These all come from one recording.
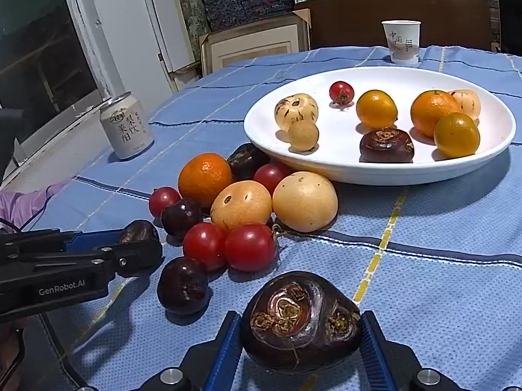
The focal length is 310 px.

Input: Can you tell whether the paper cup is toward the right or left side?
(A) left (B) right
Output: B
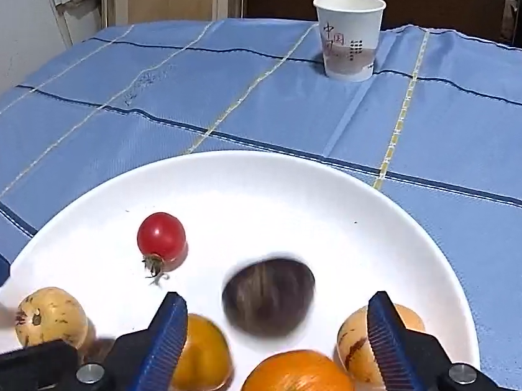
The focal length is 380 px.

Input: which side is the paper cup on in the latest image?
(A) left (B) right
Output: B
